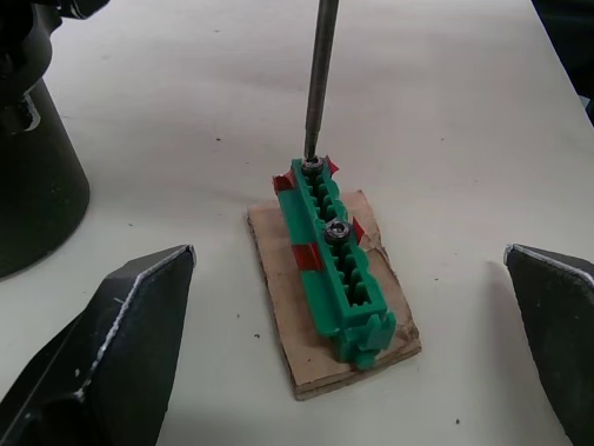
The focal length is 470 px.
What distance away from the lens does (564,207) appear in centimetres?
12.3

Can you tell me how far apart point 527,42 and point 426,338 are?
0.15 meters

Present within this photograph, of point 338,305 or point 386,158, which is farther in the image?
point 386,158

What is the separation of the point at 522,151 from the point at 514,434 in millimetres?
89

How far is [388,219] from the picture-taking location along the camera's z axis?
0.12m

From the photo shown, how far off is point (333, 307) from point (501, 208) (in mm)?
62

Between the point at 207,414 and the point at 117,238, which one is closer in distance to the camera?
the point at 207,414

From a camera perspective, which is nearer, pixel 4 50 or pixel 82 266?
pixel 4 50

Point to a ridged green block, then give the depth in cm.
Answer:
(333, 259), 9.1 cm

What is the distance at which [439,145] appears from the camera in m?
0.14

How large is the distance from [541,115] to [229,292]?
0.397ft

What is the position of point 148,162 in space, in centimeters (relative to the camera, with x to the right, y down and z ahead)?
(-4.2, -1.7, 13.4)

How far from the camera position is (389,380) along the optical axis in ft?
0.30

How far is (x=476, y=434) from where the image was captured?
8.1cm

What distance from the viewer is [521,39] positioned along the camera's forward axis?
0.625 ft

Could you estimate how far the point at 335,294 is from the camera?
0.09m

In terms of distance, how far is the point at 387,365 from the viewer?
92mm

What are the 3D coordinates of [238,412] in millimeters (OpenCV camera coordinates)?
(-11, 35, 85)
